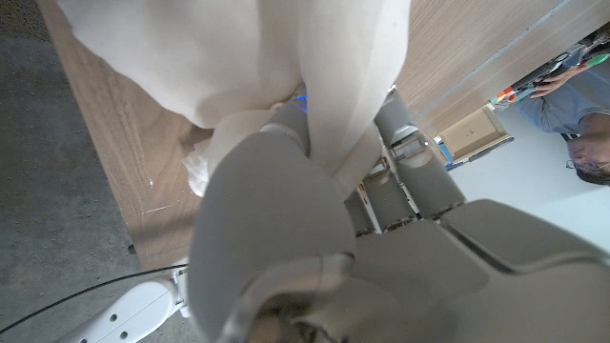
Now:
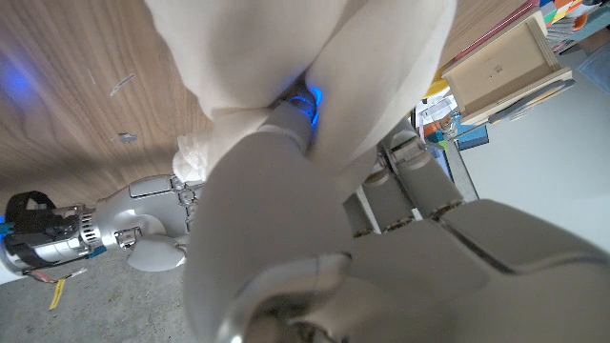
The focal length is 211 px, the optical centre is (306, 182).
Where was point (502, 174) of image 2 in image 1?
[477, 189]
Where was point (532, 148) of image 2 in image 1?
[497, 166]
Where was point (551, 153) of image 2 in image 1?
[512, 170]
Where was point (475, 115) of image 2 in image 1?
[460, 159]
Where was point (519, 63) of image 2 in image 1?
[483, 129]
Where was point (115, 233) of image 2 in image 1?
hidden
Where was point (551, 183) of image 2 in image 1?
[515, 194]
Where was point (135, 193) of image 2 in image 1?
hidden
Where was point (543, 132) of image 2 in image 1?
[503, 154]
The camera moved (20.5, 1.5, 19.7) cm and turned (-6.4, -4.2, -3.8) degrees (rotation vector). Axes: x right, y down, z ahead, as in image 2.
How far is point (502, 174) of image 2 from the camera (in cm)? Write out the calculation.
In image 1: (477, 189)
Lens distortion: small
Without the rotation = (477, 189) rotated by (6.4, 4.2, 3.8) degrees = (504, 178)
Disparity in y = 178 - 174 = 4 px, too small to triangulate
Depth by eye: about 164.5 cm
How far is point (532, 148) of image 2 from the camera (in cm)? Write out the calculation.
In image 1: (497, 166)
Lens distortion: small
Without the rotation = (497, 166) rotated by (6.4, 4.2, 3.8) degrees = (531, 154)
Disparity in y = 154 - 148 = 6 px, too small to triangulate
Depth by eye: about 148.5 cm
